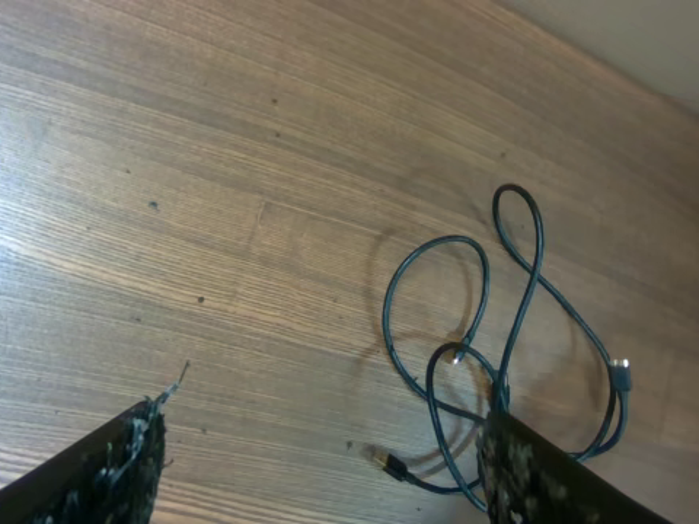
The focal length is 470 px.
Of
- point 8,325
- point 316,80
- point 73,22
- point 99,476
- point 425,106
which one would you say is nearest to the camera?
point 99,476

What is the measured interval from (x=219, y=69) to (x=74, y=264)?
0.622 feet

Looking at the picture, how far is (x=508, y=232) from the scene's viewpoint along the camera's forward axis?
0.469 m

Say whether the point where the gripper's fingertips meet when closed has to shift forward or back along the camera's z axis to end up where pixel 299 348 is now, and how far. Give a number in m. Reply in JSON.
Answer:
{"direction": "forward", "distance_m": 0.286}

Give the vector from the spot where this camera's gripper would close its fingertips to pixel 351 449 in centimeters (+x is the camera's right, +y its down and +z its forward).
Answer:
(0.7, 12.0, 29.3)

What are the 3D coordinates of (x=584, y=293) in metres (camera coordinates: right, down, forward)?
(0.242, 0.032, 0.496)

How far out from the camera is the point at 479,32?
1.576 ft

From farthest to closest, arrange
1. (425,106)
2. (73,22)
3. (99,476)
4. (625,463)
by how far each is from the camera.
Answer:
(625,463) → (425,106) → (73,22) → (99,476)

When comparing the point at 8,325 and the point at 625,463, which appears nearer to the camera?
the point at 8,325

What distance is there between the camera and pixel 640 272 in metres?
0.528

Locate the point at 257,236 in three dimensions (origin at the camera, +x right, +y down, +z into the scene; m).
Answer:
(-0.075, -0.020, 0.377)

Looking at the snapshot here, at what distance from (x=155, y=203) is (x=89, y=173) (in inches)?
1.96

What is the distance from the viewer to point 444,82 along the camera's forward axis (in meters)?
0.459

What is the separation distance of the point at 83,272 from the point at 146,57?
17.3 cm

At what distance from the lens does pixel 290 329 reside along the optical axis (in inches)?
14.94

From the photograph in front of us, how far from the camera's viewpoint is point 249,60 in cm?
39.0

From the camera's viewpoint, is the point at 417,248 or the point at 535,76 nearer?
the point at 417,248

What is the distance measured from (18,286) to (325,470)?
0.266 m

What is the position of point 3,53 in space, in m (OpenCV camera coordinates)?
(-0.247, -0.149, 0.324)

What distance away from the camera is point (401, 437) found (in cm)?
40.5

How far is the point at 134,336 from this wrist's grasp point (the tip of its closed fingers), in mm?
286

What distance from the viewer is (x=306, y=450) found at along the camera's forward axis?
14.73 inches

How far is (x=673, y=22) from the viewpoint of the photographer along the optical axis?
1.554 feet

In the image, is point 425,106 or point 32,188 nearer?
point 32,188

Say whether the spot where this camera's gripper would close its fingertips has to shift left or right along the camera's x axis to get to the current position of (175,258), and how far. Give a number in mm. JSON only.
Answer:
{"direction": "left", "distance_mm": 127}

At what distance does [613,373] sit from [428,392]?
0.705 feet

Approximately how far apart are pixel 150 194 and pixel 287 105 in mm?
136
